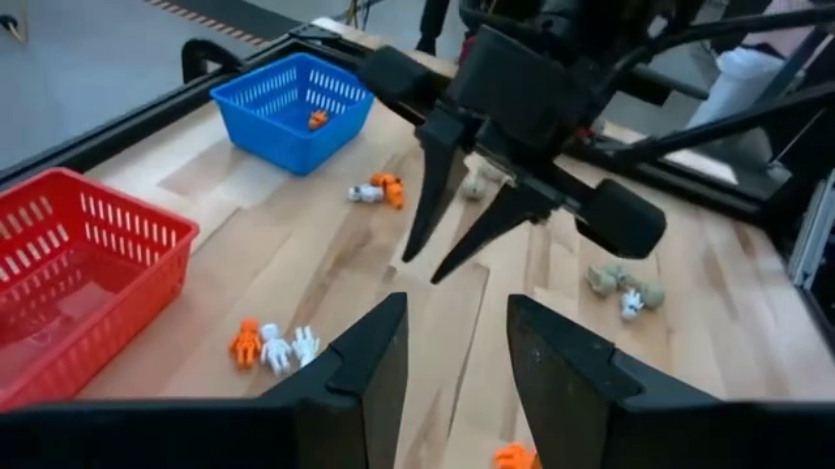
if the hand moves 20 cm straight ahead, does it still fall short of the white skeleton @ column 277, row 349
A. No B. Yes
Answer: A
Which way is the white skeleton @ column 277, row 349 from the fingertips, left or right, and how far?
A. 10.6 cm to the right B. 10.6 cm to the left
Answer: B
